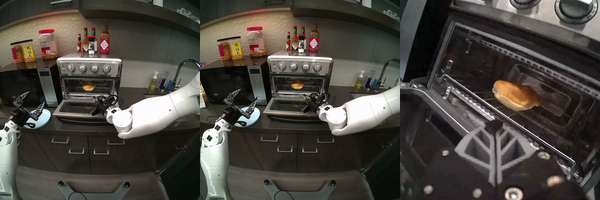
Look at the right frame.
A gripper closing on the bagel at (514, 96) needs an opening of about 47 millimeters.
The estimated length of the bagel at (514, 96) is 95 millimeters.
